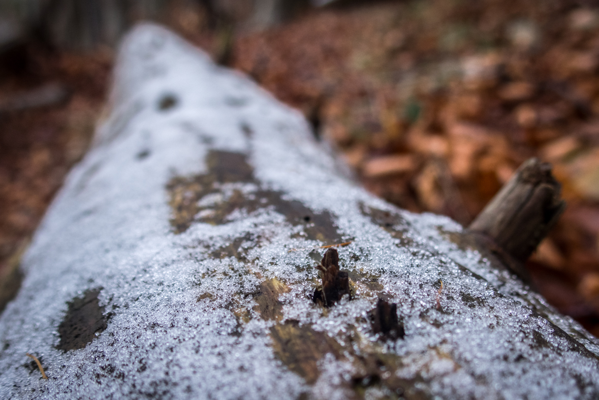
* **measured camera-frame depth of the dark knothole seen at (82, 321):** 177 mm
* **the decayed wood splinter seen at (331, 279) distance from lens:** 155 mm
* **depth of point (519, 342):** 148 mm
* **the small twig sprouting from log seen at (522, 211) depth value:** 213 mm
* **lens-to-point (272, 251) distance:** 190 mm
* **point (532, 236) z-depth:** 217 mm
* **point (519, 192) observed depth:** 215 mm
